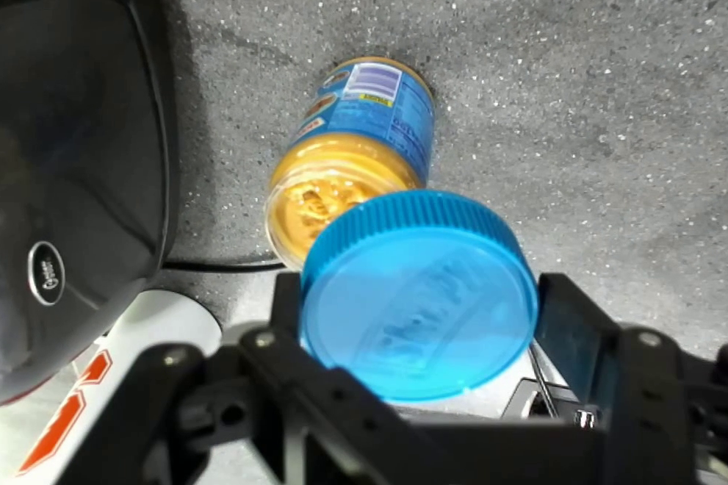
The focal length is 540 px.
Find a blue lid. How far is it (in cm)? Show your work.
Location: (420, 305)
Edge pixels: (419, 189), (419, 402)
Span in the image = 402 - 189 = 213 px
Physical span ≈ 6.8 cm
Depth = focal length × physical span / span in the image = 540 × 6.8 / 213 = 17.2 cm
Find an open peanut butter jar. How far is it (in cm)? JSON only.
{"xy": [372, 121], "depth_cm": 24.3}
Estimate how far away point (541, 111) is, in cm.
30.8
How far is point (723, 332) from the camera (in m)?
0.380
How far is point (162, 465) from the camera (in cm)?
8.9
